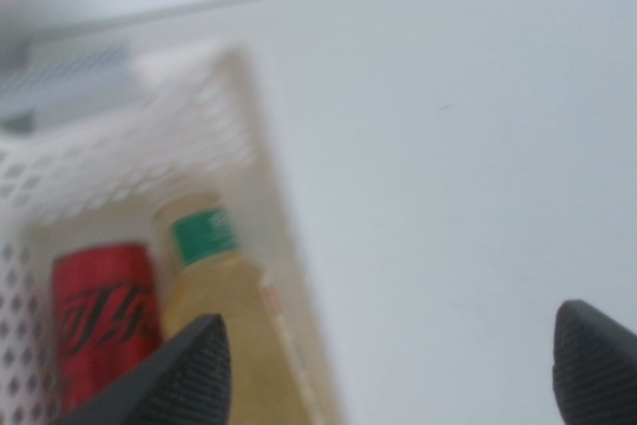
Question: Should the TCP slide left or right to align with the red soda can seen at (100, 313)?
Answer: left

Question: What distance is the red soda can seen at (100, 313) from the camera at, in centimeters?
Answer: 27.8

